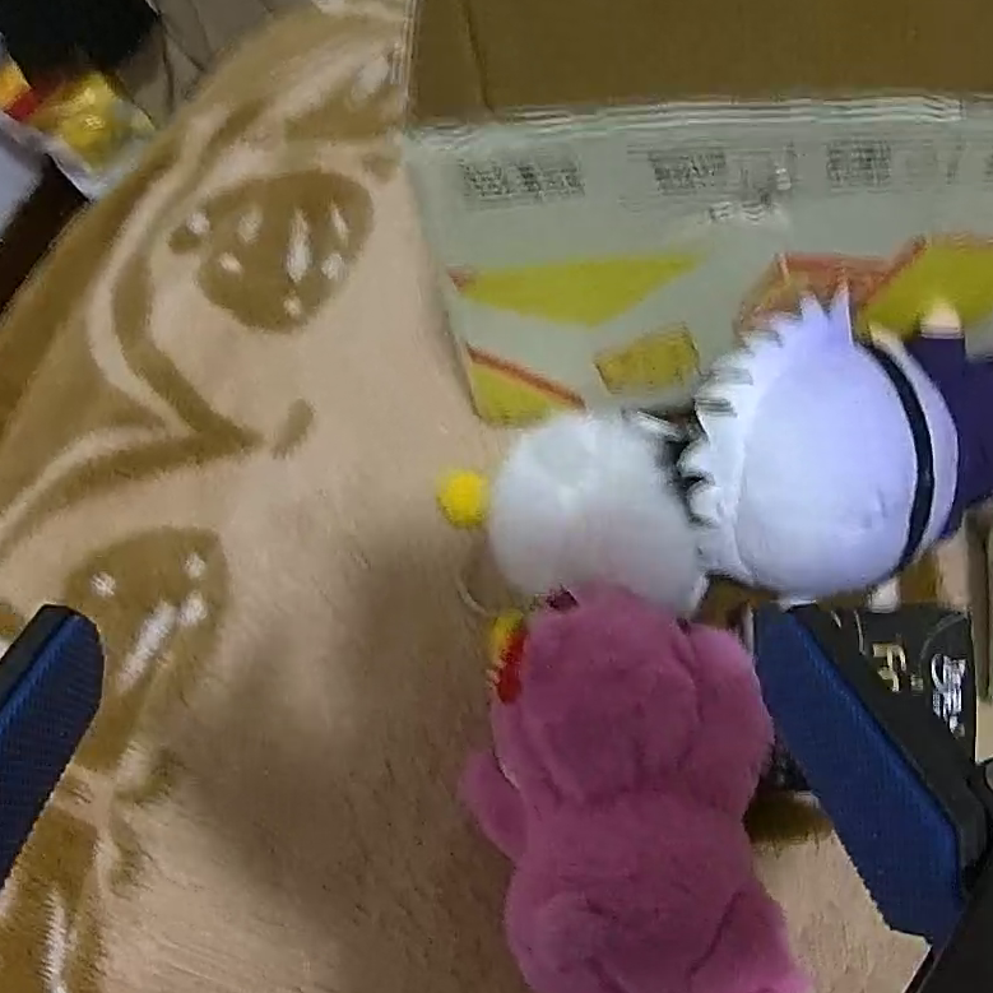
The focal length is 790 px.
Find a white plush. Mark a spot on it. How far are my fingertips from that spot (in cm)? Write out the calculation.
Where the fingertips would meet: pixel (431, 591), depth ≈ 13.1 cm
White plush: pixel (592, 511), depth ≈ 18.1 cm
Forward = object depth - fingertip depth = 18.1 - 13.1 = 5.0 cm
Right of the fingertips ≈ 3.8 cm
Down from the fingertips ≈ -0.5 cm
Straight-line distance = sqrt(forward^2 + right^2 + down^2) = sqrt(5.0^2 + 3.8^2 + (-0.5)^2) = 6.3 cm
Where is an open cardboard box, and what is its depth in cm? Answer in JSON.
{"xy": [827, 193], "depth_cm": 15.8}
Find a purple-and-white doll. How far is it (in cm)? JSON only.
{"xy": [840, 448], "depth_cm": 16.4}
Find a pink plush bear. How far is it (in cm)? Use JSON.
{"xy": [636, 830], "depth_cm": 13.7}
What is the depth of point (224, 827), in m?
0.194
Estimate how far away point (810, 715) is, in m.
0.087
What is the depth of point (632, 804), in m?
0.142
